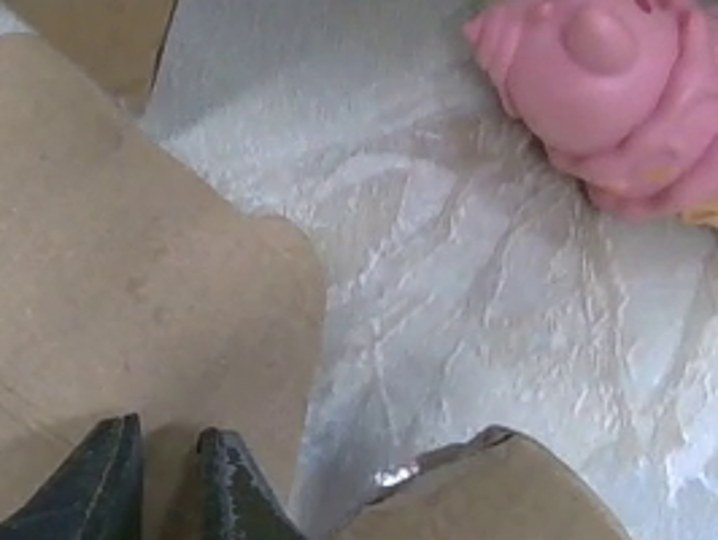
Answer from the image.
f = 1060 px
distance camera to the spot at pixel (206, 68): 17.3 centimeters.
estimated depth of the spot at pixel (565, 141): 17.5 centimeters.
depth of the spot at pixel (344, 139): 18.0 centimeters.
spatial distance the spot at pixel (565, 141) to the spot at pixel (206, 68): 6.0 centimeters.
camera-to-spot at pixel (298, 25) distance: 18.3 centimeters.
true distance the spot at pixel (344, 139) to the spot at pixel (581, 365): 5.7 centimeters.
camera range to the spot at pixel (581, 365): 18.7 centimeters.
